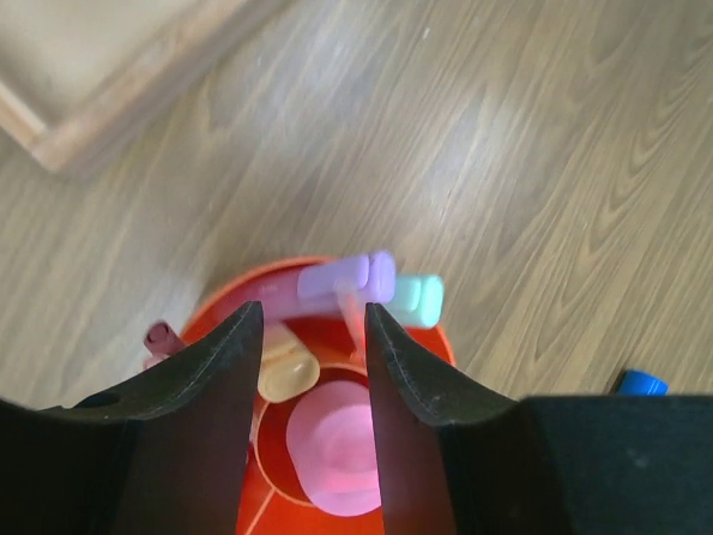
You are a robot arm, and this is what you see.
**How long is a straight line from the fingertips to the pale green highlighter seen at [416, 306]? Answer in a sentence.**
From the fingertips, the distance to the pale green highlighter seen at [416, 306] comes to 0.06 m.

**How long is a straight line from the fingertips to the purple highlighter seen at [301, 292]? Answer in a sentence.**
From the fingertips, the distance to the purple highlighter seen at [301, 292] comes to 0.06 m.

